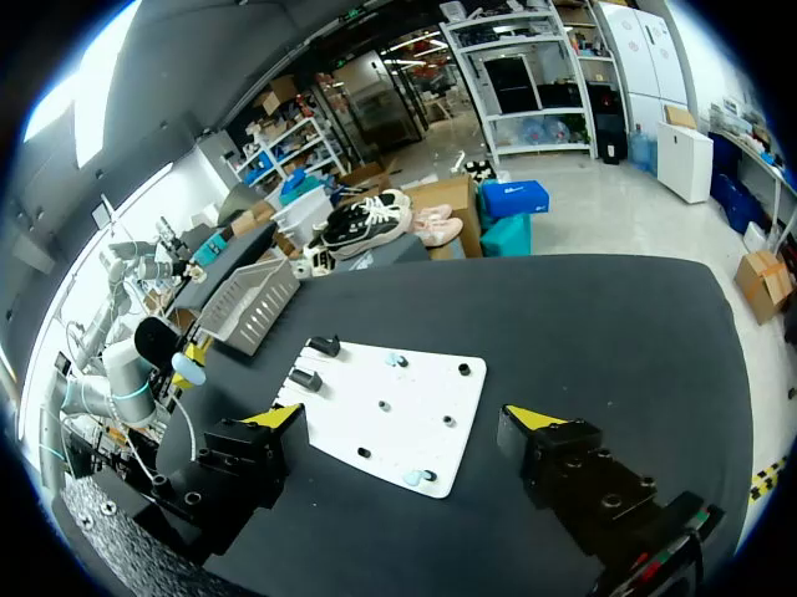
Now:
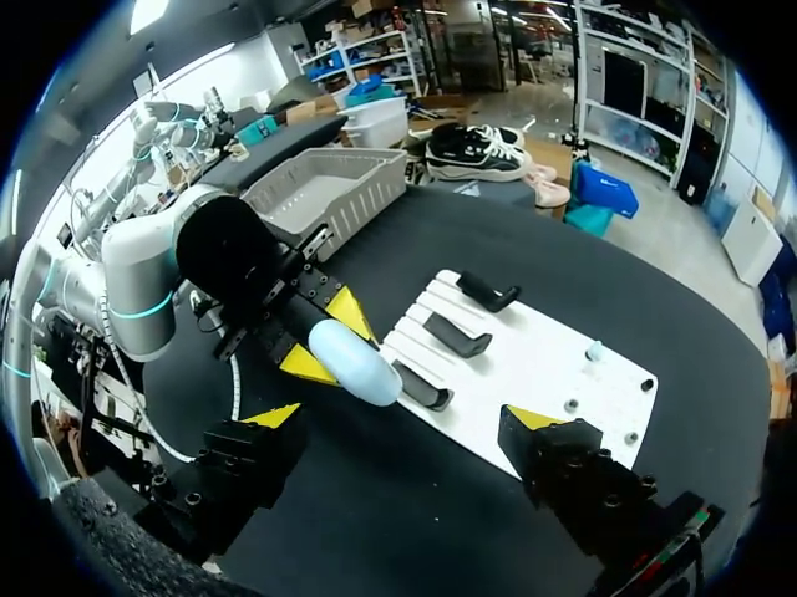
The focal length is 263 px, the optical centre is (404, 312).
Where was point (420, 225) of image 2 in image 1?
[304, 310]
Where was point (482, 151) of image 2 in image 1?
[363, 223]
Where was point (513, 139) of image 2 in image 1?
[392, 200]
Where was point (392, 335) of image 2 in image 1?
[282, 389]
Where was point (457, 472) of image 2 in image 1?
[319, 467]
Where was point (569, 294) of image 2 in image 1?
[395, 321]
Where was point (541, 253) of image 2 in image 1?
[377, 298]
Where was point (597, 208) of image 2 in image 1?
[510, 218]
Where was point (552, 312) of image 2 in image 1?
[379, 341]
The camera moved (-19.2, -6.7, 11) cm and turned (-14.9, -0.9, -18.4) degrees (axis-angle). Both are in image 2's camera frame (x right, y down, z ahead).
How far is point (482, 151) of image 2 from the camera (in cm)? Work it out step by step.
In image 1: (363, 223)
Lens distortion: too large to triangulate
Depth by eye ≈ 56.6 cm
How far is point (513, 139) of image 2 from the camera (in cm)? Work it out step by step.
In image 1: (392, 200)
Lens distortion: too large to triangulate
Depth by eye ≈ 59.5 cm
